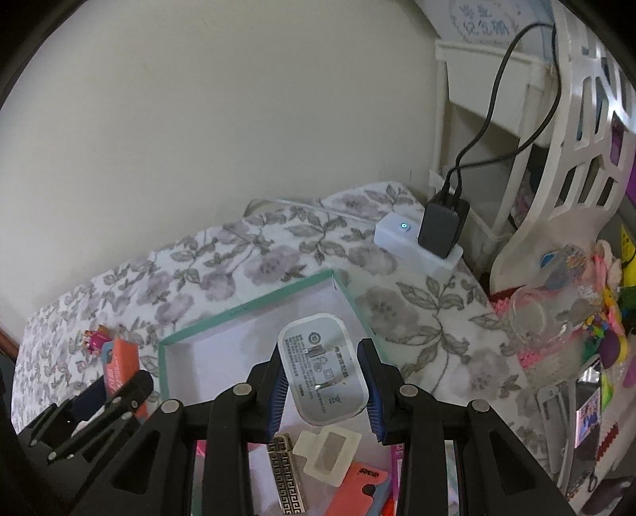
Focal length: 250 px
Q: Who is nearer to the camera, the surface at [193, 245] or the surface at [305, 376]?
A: surface at [305, 376]
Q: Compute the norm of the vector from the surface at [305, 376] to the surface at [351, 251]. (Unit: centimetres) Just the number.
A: 26.0
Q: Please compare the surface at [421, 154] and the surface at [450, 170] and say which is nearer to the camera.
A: surface at [450, 170]
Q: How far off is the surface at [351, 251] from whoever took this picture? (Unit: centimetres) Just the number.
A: 33.0
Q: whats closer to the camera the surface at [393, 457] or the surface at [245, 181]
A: surface at [393, 457]
